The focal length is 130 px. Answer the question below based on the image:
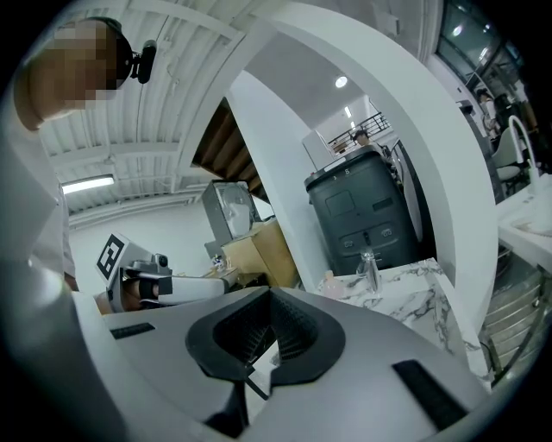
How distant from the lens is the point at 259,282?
2.676ft

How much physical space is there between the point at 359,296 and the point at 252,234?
2.262 feet

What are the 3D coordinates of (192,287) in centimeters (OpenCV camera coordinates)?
(-8.4, 6.8, 11.5)

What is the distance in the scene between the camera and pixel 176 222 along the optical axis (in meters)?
2.751

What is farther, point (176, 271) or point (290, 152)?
point (176, 271)

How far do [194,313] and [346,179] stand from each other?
834mm

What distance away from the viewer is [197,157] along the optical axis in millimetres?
2044

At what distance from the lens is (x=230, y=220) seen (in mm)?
1600

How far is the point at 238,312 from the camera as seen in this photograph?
65 millimetres

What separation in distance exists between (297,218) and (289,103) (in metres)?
3.892

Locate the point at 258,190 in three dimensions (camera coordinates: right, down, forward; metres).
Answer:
(-0.351, -0.727, 2.903)

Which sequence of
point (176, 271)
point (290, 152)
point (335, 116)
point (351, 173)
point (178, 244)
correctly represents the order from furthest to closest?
point (335, 116) > point (178, 244) > point (176, 271) > point (290, 152) > point (351, 173)

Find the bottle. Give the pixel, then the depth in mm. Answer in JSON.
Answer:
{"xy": [328, 282], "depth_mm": 519}

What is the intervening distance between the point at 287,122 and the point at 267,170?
1497mm

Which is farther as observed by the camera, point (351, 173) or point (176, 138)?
point (176, 138)

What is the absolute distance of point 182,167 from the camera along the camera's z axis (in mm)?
1941

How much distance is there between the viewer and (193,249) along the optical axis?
2.829 metres

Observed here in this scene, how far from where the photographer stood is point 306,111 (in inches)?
139.14
